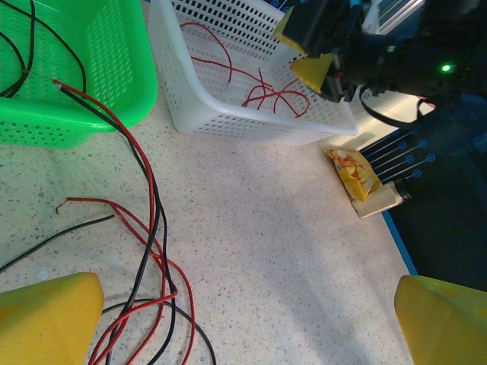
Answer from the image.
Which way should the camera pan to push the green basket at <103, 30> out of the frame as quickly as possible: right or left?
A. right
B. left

A

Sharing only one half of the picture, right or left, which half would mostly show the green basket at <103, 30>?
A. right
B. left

B

